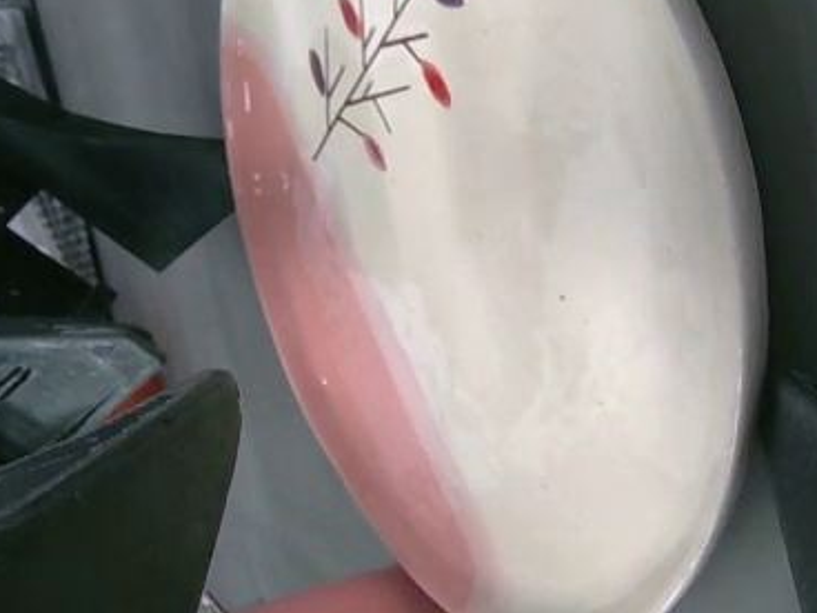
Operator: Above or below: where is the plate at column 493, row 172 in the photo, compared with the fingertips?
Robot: above
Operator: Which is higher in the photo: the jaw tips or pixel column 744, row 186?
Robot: pixel column 744, row 186
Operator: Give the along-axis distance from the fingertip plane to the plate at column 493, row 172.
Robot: approx. 2.3in
